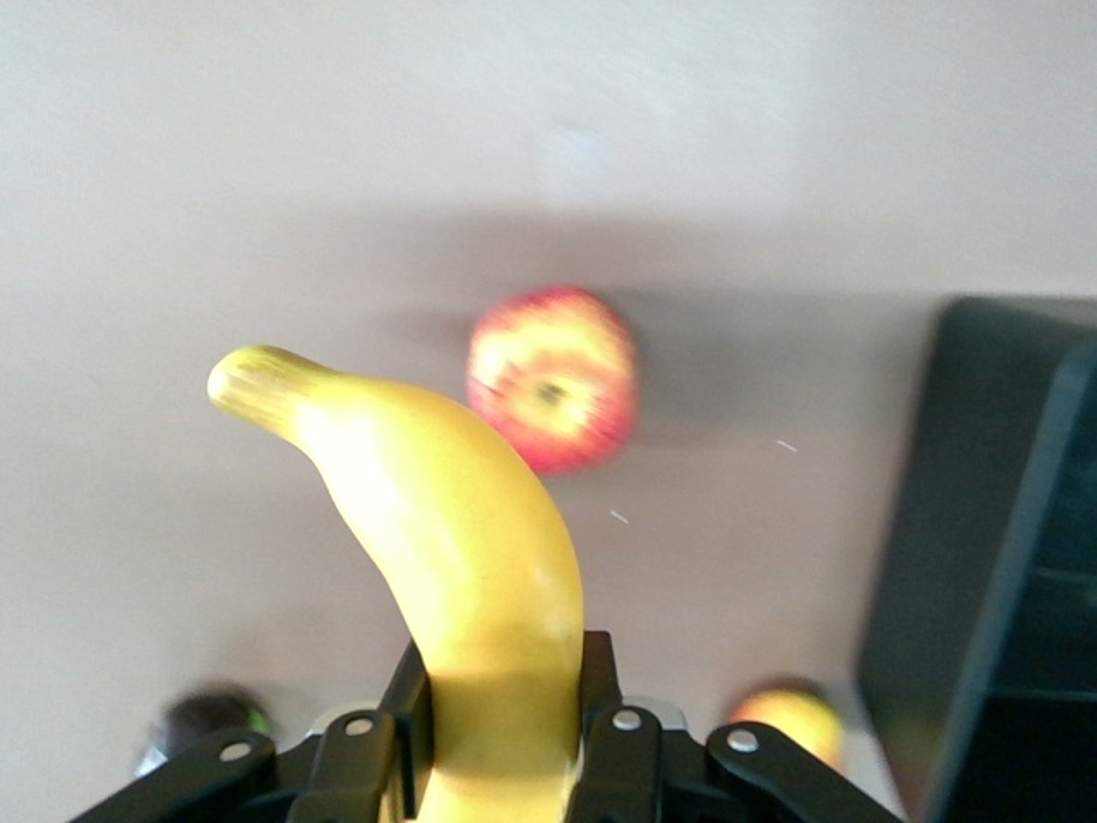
Q: How wide is the apple at (551,352) where the fingers would close on it?
A: 65mm
Q: Which is farther away in this picture, the apple at (551,352) or the banana?
A: The apple
Q: How much distance lies between the apple at (551,352) and the banana at (463,530), point to point?
A: 127mm
